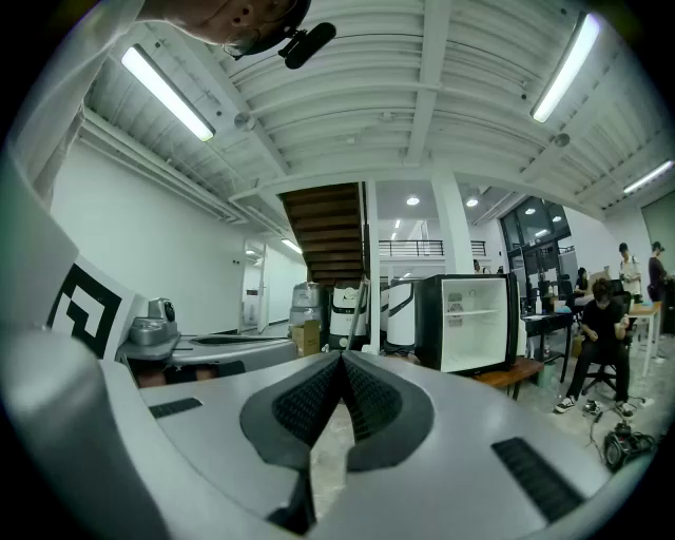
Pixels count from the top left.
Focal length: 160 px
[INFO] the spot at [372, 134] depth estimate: 184.1 centimetres
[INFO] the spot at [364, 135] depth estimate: 186.6 centimetres
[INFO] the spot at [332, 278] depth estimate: 449.0 centimetres
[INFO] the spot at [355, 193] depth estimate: 278.8 centimetres
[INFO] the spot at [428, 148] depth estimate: 193.6 centimetres
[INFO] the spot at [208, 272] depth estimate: 297.8 centimetres
